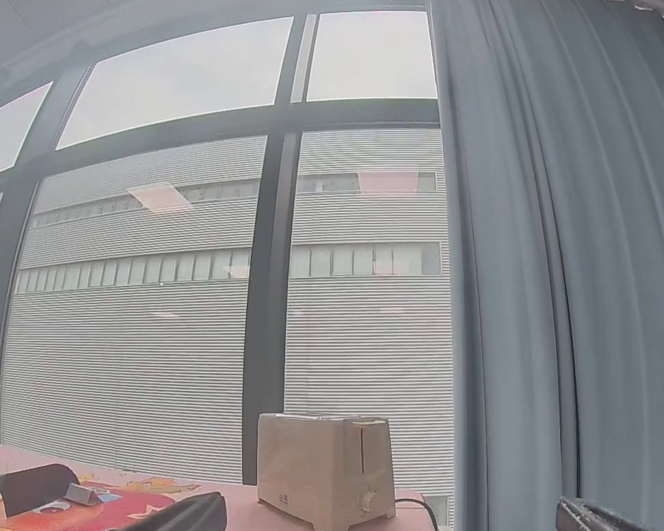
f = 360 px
camera to the surface at 437,296 distance pls 1.021 meters
What's the distance to the surface at 364,407 from the camera position? 0.968 meters
Could you tell me how far apart the surface at 364,407 and the surface at 403,371 really are? 0.157 meters
Judging by depth only, is the surface at 280,176 nearer to the viewer than the surface at 565,231? Return a boolean. false
Please tell me the depth of the surface at 223,20 as seen from the camera. 1.761 meters
distance the surface at 437,296 and the surface at 223,20 1.847 meters
I'd like the distance from the camera to the surface at 403,371. 0.972 meters
